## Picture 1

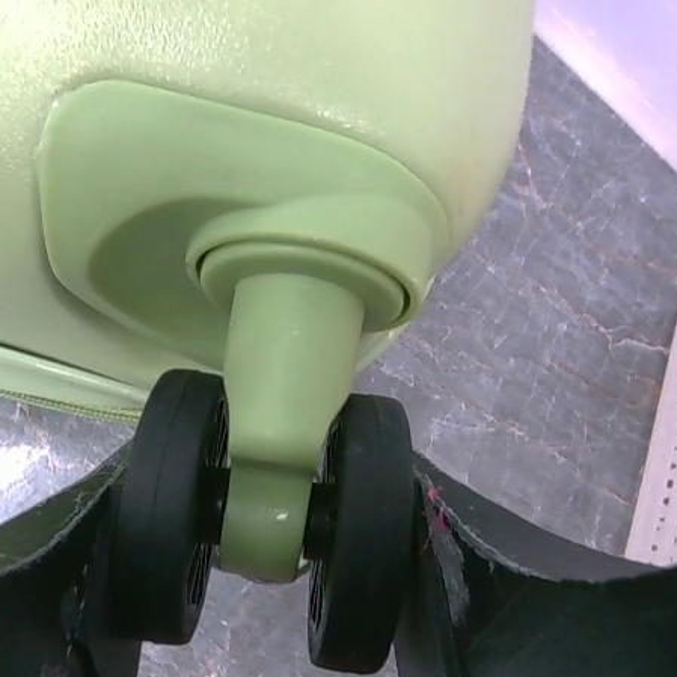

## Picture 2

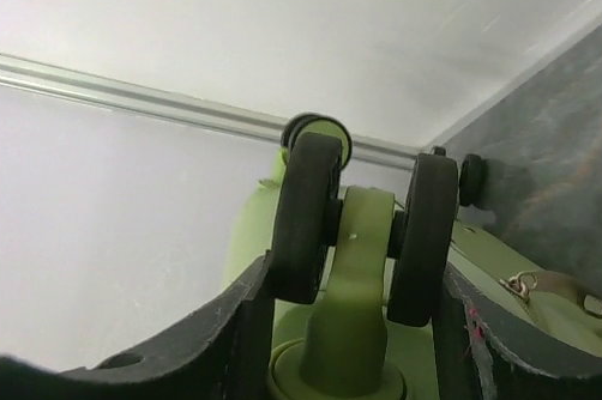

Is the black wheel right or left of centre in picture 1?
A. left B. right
A

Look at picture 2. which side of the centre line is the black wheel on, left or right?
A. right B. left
A

